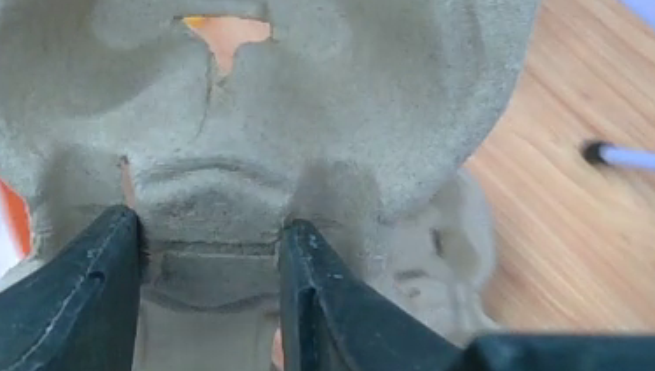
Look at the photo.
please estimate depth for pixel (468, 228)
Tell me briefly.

21.0 inches from the camera.

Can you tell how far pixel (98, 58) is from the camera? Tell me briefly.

Roughly 5.6 inches from the viewpoint.

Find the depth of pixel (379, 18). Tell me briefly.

Roughly 5.6 inches.

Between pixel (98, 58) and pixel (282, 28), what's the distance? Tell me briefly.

About 1.5 inches apart.

